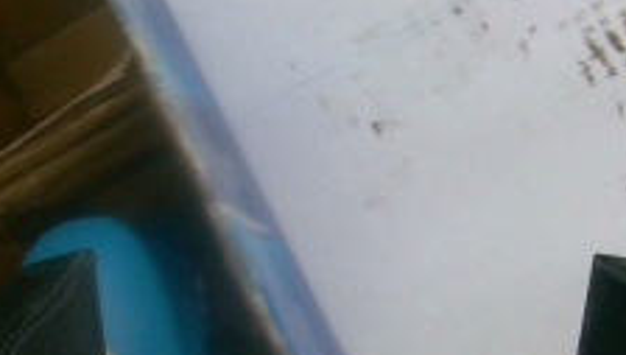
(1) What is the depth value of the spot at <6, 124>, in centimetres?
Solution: Roughly 30.6 centimetres
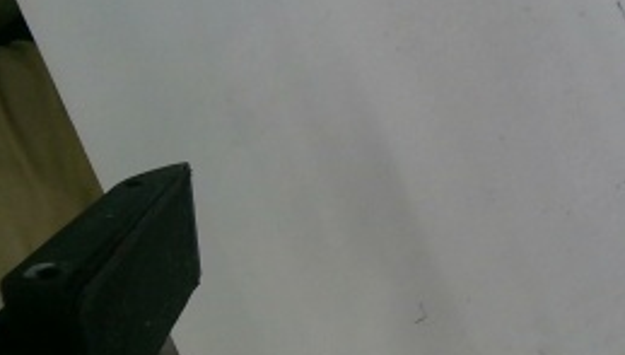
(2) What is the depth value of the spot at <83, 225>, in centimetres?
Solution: Roughly 7.7 centimetres
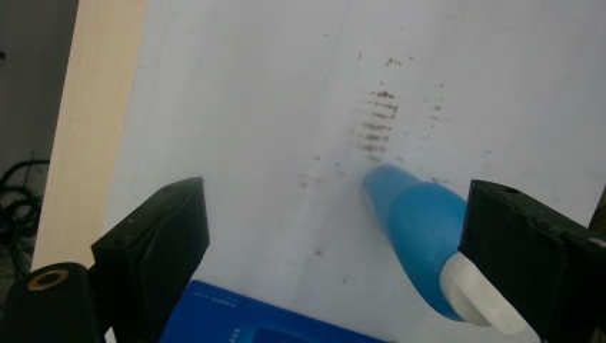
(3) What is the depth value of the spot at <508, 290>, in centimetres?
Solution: Roughly 8.0 centimetres
